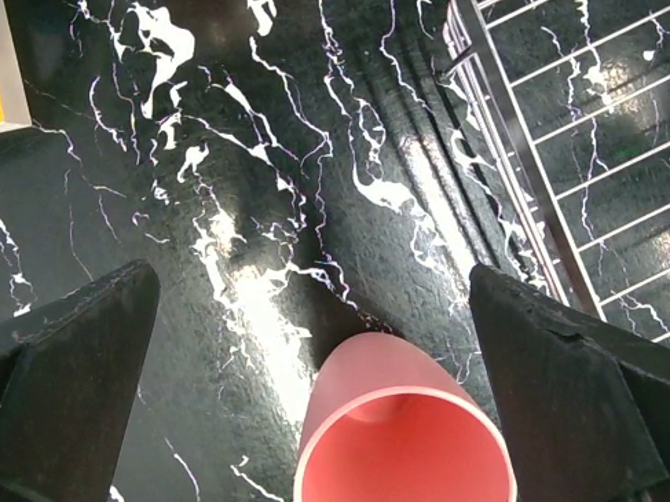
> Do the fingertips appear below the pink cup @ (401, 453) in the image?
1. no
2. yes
1
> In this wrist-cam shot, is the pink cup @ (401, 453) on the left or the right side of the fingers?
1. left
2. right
2
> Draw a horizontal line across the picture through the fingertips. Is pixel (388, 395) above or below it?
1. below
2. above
1
